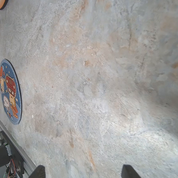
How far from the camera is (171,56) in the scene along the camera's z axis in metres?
0.108

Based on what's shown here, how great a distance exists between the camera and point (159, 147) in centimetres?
12.3

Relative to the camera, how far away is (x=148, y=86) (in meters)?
0.123

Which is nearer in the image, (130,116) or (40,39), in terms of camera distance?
(130,116)

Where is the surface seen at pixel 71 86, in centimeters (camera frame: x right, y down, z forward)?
(-2.6, -0.2, 19.7)

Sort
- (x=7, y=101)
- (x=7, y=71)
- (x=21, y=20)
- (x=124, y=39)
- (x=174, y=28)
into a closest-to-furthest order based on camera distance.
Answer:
1. (x=174, y=28)
2. (x=124, y=39)
3. (x=21, y=20)
4. (x=7, y=71)
5. (x=7, y=101)

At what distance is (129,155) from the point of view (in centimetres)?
14.6

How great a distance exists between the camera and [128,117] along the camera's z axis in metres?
0.140

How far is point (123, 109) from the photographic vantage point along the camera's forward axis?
0.143m

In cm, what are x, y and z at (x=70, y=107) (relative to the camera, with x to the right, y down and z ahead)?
(-2.9, 2.7, 20.4)

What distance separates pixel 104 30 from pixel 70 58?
2.58 inches

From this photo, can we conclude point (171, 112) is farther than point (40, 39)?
No

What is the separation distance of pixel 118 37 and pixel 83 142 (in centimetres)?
14.1

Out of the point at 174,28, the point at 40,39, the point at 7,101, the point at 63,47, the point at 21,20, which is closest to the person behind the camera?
the point at 174,28

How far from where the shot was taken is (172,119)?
0.371 ft

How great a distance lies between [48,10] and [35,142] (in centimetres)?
26.8

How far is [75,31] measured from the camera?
0.576ft

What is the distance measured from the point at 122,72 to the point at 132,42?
0.027 meters

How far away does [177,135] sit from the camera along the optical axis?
0.112 m

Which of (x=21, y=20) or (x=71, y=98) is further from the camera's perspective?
(x=21, y=20)

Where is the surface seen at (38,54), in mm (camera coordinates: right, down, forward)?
(-93, -59, 247)

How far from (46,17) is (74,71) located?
0.100m

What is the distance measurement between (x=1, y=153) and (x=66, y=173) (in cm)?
31.5
